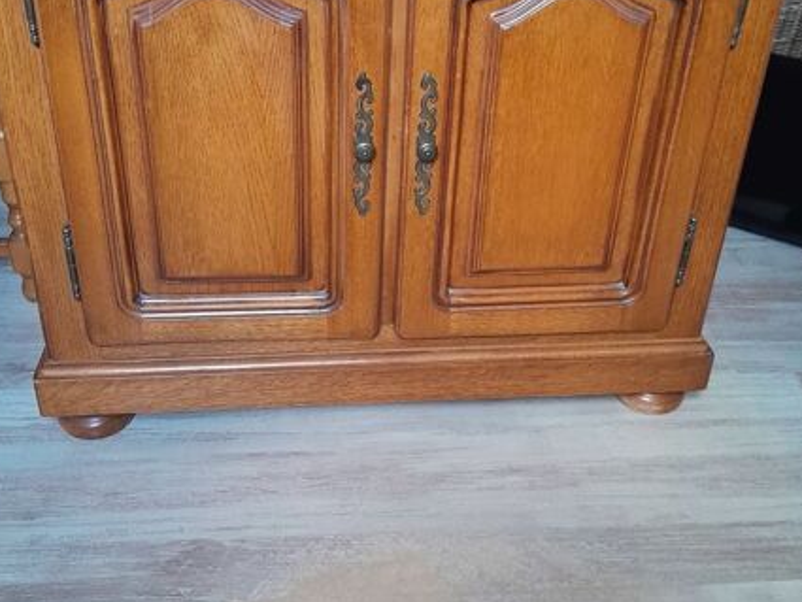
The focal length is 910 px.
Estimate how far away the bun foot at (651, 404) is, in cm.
138.5
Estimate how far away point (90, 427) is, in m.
1.274
